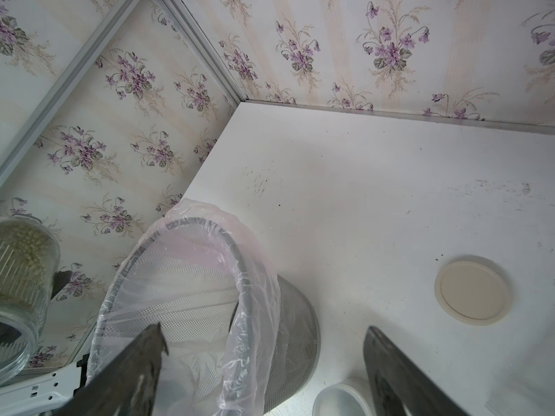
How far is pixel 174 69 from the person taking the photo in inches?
26.42

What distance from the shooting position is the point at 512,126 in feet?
1.444

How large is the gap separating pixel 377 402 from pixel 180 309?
353 millimetres

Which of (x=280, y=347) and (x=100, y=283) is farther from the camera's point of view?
(x=100, y=283)

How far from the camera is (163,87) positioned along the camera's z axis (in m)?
0.663

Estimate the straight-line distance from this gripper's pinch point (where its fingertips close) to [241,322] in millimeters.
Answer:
112

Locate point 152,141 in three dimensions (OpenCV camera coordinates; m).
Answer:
(-0.386, -0.192, 0.688)

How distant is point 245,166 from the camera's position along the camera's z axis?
685 mm

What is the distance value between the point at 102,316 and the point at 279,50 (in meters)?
0.637

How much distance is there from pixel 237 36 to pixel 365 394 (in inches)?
29.88

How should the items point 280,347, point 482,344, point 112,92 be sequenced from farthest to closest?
point 112,92
point 482,344
point 280,347

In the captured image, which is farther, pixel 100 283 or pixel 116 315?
pixel 100 283

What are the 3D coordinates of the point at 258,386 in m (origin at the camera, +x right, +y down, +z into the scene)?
(-0.017, 0.137, 0.192)

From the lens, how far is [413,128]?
507mm

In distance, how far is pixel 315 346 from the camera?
0.389 m

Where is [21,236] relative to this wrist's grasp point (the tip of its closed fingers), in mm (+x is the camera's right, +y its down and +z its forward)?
(-223, -26, 97)

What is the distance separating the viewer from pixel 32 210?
52.2cm

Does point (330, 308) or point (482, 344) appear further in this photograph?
point (330, 308)

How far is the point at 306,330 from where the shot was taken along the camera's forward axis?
36.7 centimetres

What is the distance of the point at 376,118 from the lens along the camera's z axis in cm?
55.5

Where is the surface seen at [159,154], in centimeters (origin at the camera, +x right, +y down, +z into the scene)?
(-37.9, -16.0, 71.7)

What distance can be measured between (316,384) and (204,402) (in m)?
0.183

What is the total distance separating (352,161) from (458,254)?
252mm

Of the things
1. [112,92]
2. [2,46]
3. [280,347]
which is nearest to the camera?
[280,347]

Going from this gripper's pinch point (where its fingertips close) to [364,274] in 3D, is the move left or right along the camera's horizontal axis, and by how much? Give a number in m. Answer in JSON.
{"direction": "right", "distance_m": 0.161}

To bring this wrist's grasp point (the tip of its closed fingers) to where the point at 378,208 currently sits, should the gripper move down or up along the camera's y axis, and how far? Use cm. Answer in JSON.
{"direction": "up", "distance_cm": 5.0}

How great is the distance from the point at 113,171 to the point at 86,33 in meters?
0.307
